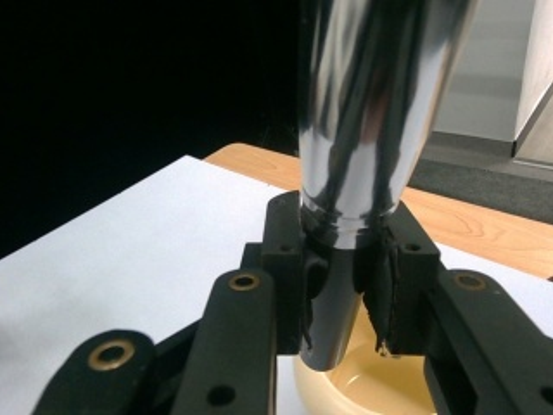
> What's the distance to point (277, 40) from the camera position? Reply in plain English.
144.8 centimetres.
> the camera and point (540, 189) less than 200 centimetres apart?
yes
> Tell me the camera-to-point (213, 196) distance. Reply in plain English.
Approximately 51.0 centimetres.
